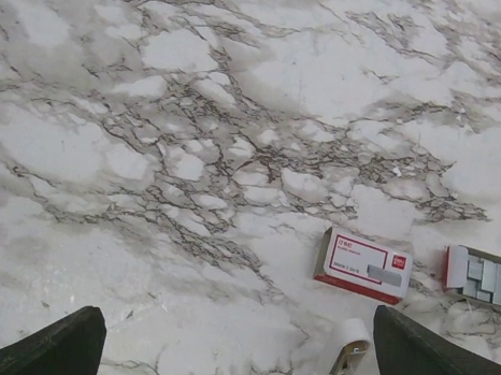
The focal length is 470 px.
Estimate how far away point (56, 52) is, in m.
0.348
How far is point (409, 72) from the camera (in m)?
0.411
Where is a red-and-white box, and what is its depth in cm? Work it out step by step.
Pixel: (361, 265)
Edges: (319, 251), (408, 281)
Span in pixels = sqrt((408 - 319)**2 + (281 - 251)**2) = 94 px
Physical span ~ 7.1 cm
Distance = focal length * physical span / span in pixels = 470 * 7.1 / 94 = 35.5 cm
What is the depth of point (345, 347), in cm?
27.9
